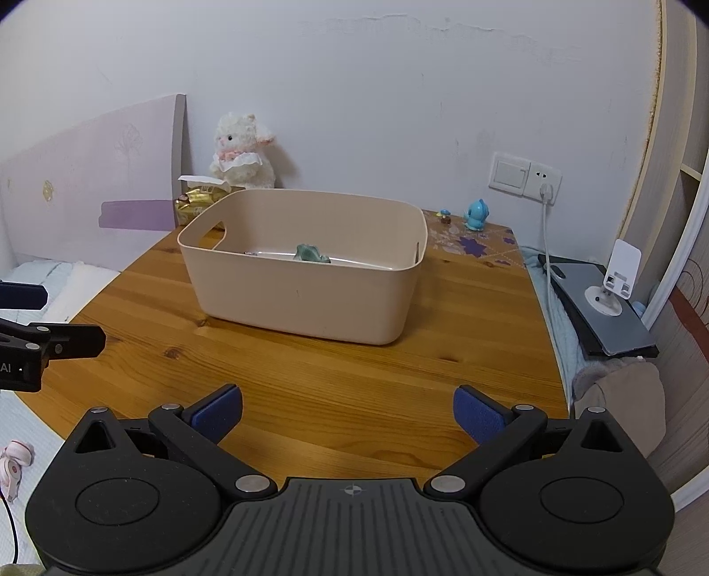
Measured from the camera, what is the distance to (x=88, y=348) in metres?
0.136

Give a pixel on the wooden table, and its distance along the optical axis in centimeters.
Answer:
[337, 377], 36.0 centimeters

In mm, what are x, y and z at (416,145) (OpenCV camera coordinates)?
(140, -369, 662)

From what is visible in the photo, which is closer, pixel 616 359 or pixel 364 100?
pixel 616 359

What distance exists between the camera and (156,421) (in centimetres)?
7.7

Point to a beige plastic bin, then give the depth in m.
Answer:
(306, 306), 0.358 m

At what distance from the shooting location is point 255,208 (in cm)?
49.8

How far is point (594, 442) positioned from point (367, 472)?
0.237 meters

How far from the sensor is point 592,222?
0.652 metres

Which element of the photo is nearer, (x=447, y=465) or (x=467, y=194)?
(x=447, y=465)

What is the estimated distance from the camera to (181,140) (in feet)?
2.432

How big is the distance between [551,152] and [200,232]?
0.723m

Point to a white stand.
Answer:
[607,306]

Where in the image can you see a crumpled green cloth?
[313, 254]

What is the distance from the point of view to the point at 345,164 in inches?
28.52

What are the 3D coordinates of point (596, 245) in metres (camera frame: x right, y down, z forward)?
(0.635, -0.172, 0.684)

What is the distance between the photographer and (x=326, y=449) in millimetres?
291

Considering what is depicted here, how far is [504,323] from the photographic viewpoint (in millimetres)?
446

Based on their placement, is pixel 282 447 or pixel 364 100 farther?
pixel 364 100

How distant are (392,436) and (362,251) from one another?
0.305m

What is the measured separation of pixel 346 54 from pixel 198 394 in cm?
70.2
